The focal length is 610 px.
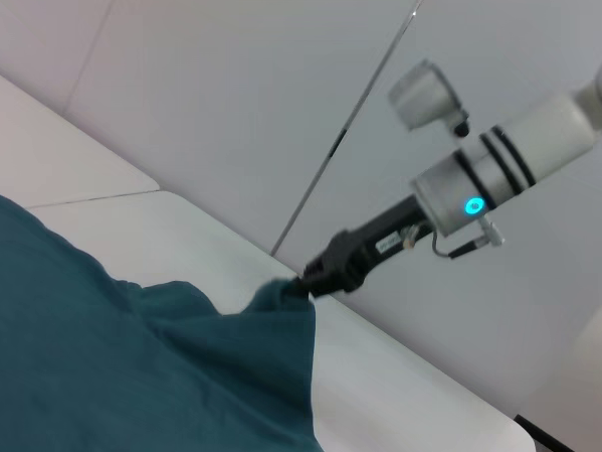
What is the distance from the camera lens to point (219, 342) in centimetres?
50.4

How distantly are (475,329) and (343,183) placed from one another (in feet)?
0.831

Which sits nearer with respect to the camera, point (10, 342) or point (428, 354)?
point (10, 342)

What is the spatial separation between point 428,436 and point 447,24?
47.3 centimetres

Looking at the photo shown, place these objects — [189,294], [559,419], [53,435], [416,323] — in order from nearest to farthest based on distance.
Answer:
[53,435] → [189,294] → [416,323] → [559,419]

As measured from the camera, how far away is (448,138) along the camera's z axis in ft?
2.501

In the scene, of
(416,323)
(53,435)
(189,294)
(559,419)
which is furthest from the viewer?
(559,419)

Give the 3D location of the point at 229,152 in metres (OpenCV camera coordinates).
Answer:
(-0.099, -0.102, 0.849)

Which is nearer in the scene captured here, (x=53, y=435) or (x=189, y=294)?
(x=53, y=435)

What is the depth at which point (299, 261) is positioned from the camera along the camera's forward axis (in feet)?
2.758

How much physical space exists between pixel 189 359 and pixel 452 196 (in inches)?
9.81

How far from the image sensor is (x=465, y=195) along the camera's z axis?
47.3 cm

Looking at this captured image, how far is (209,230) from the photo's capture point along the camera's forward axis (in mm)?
810

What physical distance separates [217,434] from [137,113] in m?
0.567

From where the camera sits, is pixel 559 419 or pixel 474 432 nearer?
pixel 474 432

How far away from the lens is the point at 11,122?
78.5 cm

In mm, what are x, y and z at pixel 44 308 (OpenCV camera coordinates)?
(-195, 63, 469)

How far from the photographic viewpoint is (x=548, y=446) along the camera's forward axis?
267.0cm

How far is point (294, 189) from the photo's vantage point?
829 millimetres

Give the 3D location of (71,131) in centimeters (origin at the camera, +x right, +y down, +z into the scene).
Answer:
(-32.5, -13.4, 87.4)

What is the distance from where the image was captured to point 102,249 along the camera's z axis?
60.4 cm

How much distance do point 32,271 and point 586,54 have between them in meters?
0.626

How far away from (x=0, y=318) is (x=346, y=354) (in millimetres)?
372
